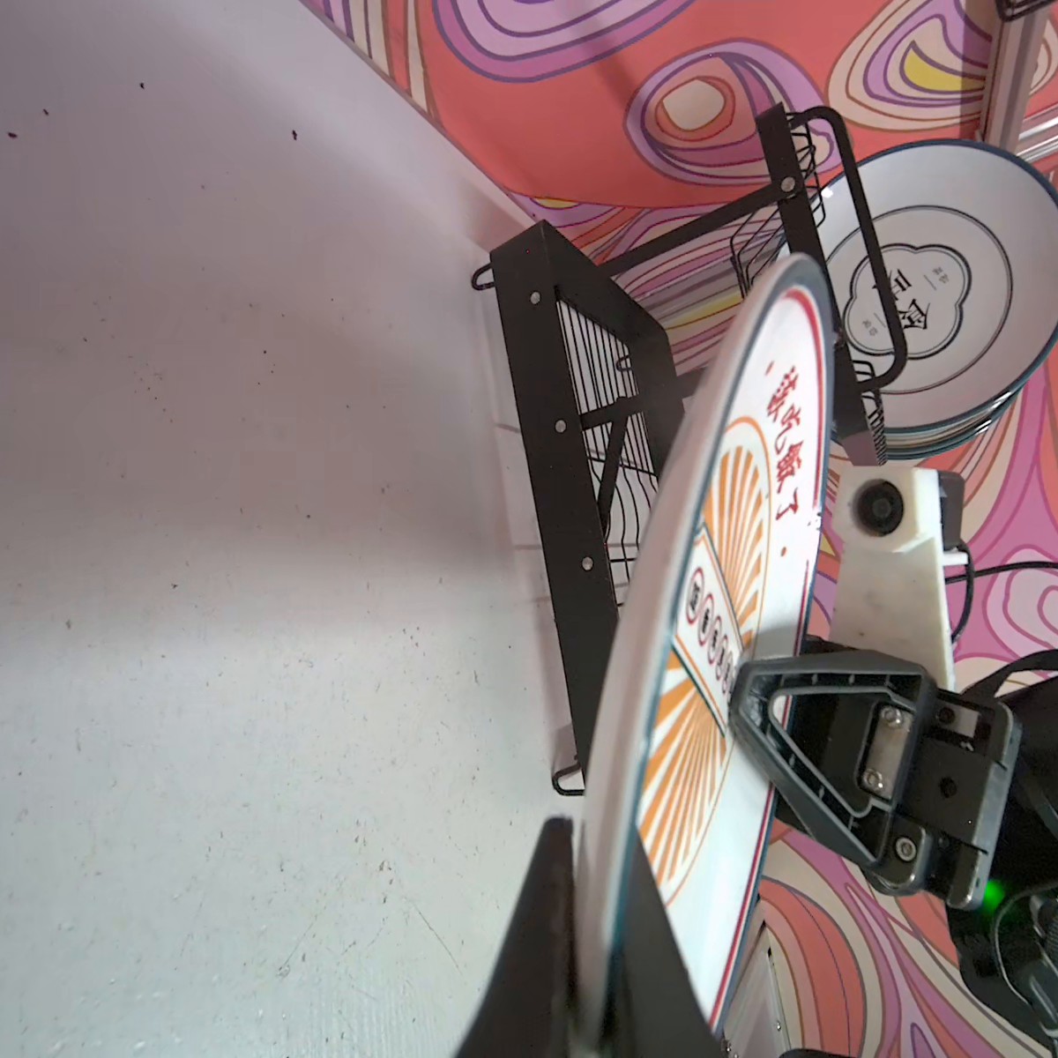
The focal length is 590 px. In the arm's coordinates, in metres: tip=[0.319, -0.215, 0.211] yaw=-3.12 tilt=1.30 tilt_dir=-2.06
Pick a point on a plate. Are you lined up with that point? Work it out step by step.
Plate: pixel (746, 622)
Spot straight below the gripper: (21, 873)
Offset right in the picture ~ 0.072 m
Offset up in the picture ~ 0.059 m
Picture right, in the arm's axes = (cos(yaw), sin(yaw)) = (cos(-3.12), sin(-3.12)) = (-1.000, -0.022)
Picture up, in the arm's axes = (-sin(yaw), cos(yaw)) = (0.022, -1.000)
Move = offset right * picture right + offset up * picture up = 0.072 * (-1.000, -0.022) + 0.059 * (0.022, -1.000) = (-0.071, -0.061) m
Goal = tip + move = (0.319, -0.215) + (-0.071, -0.061) = (0.248, -0.276) m
Length of the move = sqrt((-0.071)**2 + (-0.061)**2) = 0.094 m
Lined up (within 0.02 m)? 0.094 >= 0.02, so no
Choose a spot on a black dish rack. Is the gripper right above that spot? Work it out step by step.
Black dish rack: pixel (616, 416)
Spot straight below the gripper: (21, 873)
Offset right in the picture ~ 0.196 m
Offset up in the picture ~ 0.262 m
Picture right, in the arm's axes = (cos(yaw), sin(yaw)) = (cos(-3.12), sin(-3.12)) = (-1.000, -0.022)
Picture up, in the arm's axes = (-sin(yaw), cos(yaw)) = (0.022, -1.000)
Move = offset right * picture right + offset up * picture up = 0.196 * (-1.000, -0.022) + 0.262 * (0.022, -1.000) = (-0.190, -0.266) m
Goal = tip + move = (0.319, -0.215) + (-0.190, -0.266) = (0.129, -0.481) m
Length of the move = sqrt((-0.190)**2 + (-0.266)**2) = 0.327 m
Lined up (within 0.02 m)? 0.327 >= 0.02, so no
